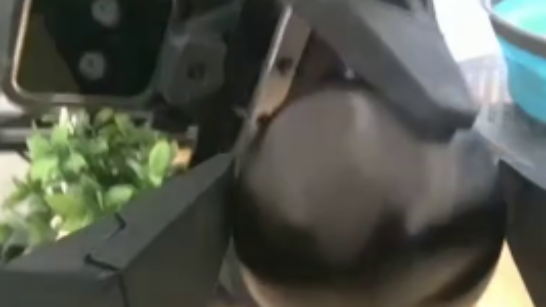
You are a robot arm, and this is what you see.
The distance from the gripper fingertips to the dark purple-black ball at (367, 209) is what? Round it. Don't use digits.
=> three centimetres
